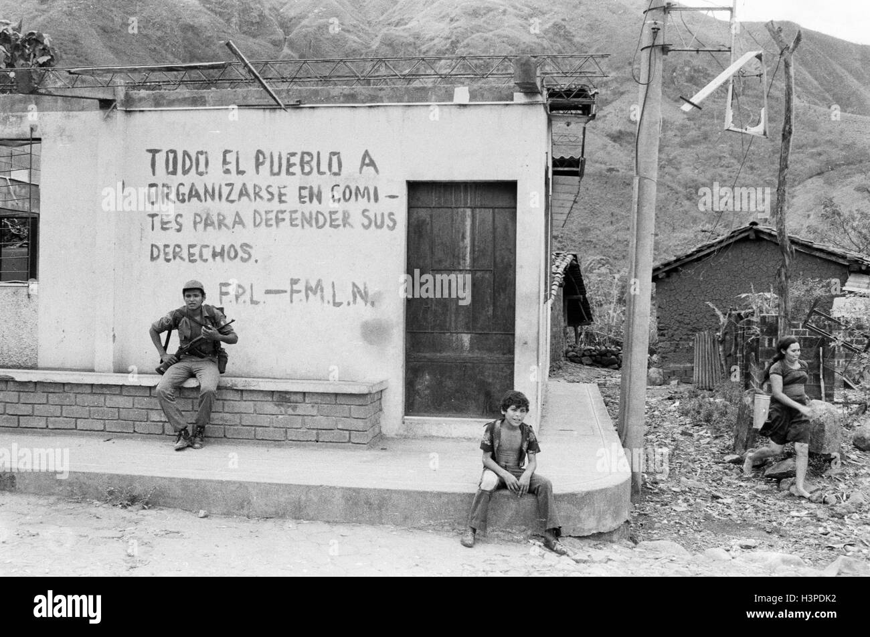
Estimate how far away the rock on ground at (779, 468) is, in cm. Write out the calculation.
Endpoints: (763, 474), (795, 467)
Physical size ≈ 35.9 cm
Apparent size = sqrt((795 - 763)^2 + (474 - 467)^2) = 33 px
Focal length ≈ 770 px
Distance = focal length * physical size / apparent size = 770 * 35.9 / 33 = 837.7 cm
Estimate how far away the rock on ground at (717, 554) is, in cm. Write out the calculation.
Endpoints: (702, 554), (731, 555)
Physical size ≈ 22.6 cm
Apparent size = sqrt((731 - 702)^2 + (555 - 554)^2) = 29 px
Distance = focal length * physical size / apparent size = 770 * 22.6 / 29 = 600.1 cm
